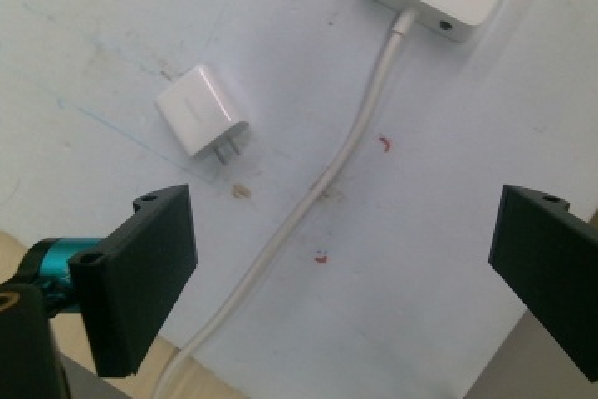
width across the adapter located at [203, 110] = 43mm
